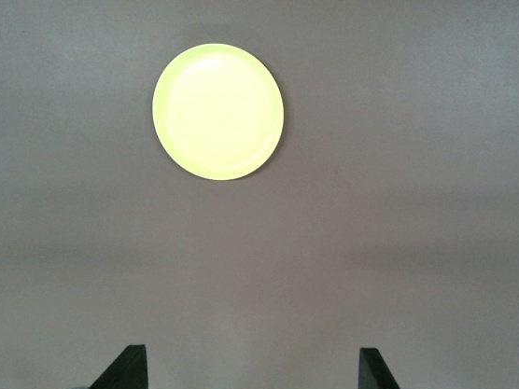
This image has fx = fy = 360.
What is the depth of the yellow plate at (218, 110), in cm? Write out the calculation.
Physical size ≈ 18.8 cm
Edge pixels: (218, 44), (218, 180)
Apparent size = 180 − 44 = 136 px
Depth = focal length × physical size ÷ apparent size = 360 × 18.8 ÷ 136 = 49.8 cm
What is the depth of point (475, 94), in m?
0.511
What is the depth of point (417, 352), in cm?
64.5
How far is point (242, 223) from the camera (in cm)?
57.6
